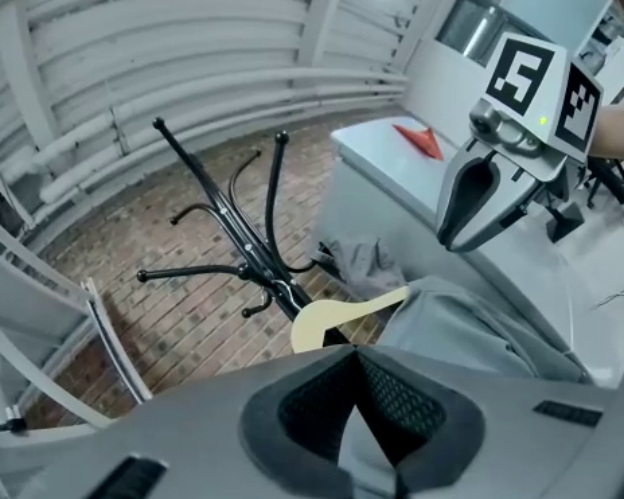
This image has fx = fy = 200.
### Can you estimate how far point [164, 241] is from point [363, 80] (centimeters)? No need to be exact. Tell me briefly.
Point [363, 80] and point [164, 241] are 237 centimeters apart.

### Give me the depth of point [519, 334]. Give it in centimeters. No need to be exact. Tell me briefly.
The z-distance from the camera to point [519, 334] is 25 centimeters.

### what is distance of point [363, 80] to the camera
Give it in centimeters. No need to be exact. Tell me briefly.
The distance from the camera to point [363, 80] is 179 centimeters.

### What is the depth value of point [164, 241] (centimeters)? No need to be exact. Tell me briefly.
Point [164, 241] is at a depth of 88 centimeters.

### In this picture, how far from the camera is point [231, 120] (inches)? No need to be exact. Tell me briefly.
Relative to the camera, point [231, 120] sits at a depth of 46 inches.

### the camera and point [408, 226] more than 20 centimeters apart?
Yes

